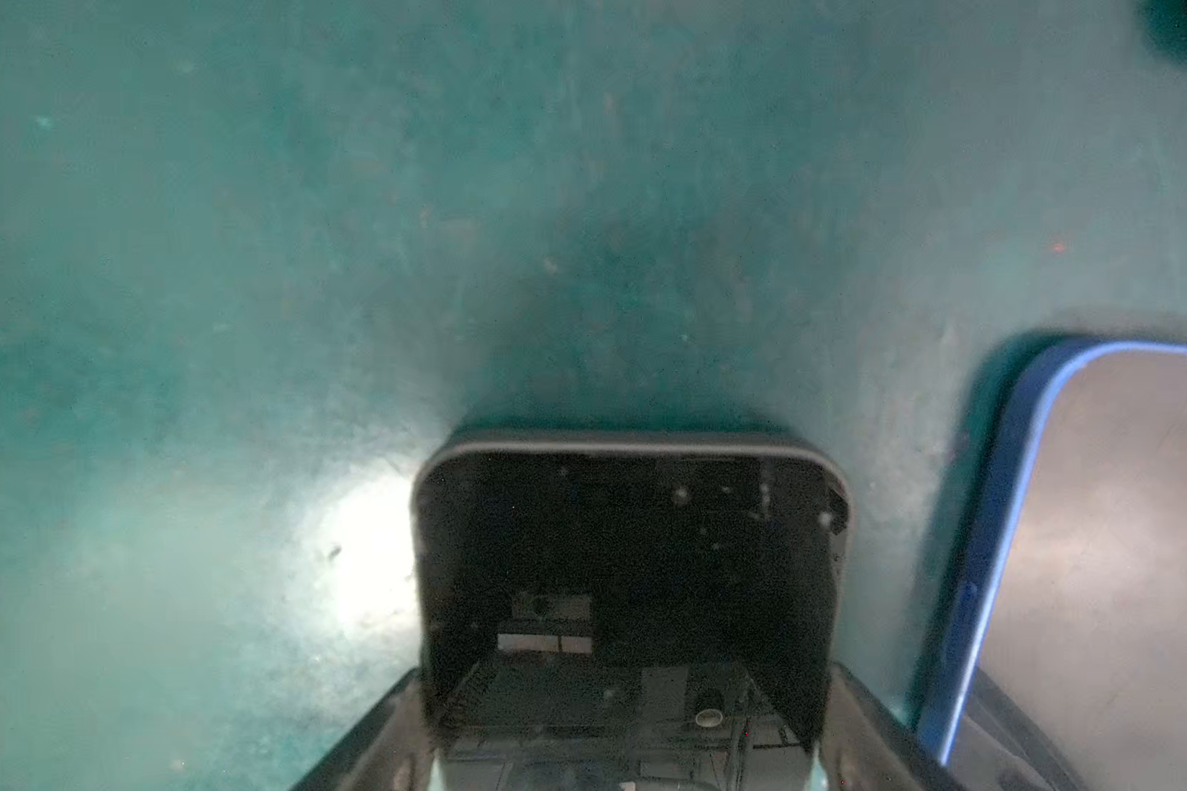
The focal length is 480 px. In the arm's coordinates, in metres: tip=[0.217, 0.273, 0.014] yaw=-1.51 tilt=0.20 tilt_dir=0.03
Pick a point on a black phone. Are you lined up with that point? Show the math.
Black phone: at (624, 551)
Spot straight below the gripper: (608, 704)
Error right in the picture ≈ 0.002 m
Error up in the picture ≈ 0.032 m
Picture right, in the arm's axes = (cos(yaw), sin(yaw)) = (cos(-1.51), sin(-1.51)) = (0.061, -0.998)
Picture up, in the arm's axes = (-sin(yaw), cos(yaw)) = (0.998, 0.061)
Move = error right · picture right + error up · picture up = 0.002 · (0.061, -0.998) + 0.032 · (0.998, 0.061) = (0.032, 0.000) m
Target = tip + move = (0.217, 0.273) + (0.032, 0.000) = (0.249, 0.273) m
Length of the move = √(0.032² + 0.000²) = 0.032 m
Lined up (within 0.02 m)? 0.032 ≥ 0.02, so no
